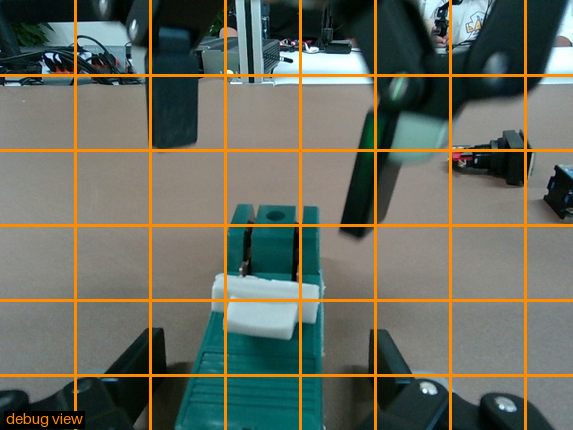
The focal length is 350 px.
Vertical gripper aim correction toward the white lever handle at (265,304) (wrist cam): Up.
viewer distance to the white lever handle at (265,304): 4.8 in.
